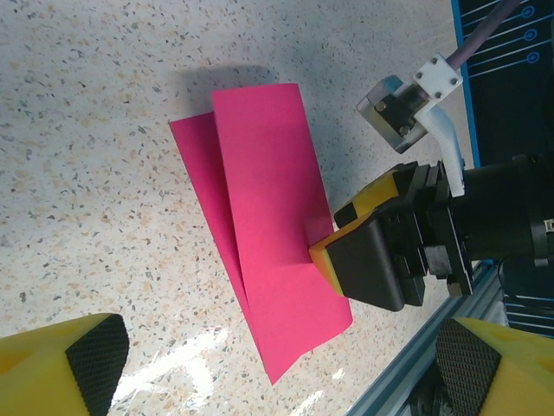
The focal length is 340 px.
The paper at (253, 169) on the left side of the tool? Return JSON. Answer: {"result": true}
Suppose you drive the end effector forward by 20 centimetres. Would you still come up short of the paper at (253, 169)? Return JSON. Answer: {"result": false}
